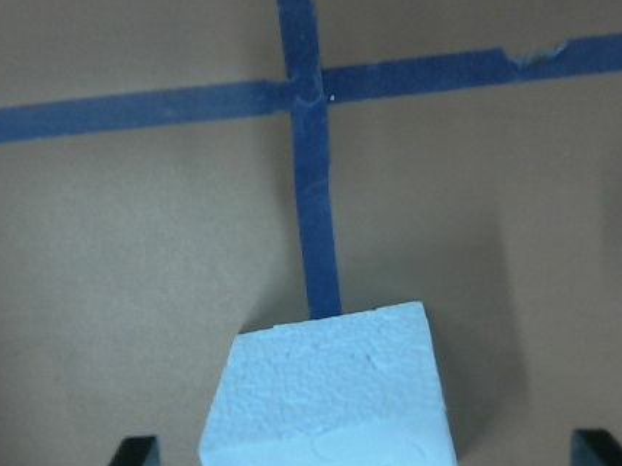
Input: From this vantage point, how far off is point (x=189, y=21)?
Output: Around 19.7 centimetres.
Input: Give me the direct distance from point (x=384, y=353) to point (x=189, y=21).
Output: 11.3 centimetres or so.
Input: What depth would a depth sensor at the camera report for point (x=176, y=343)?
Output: 23.2 centimetres.
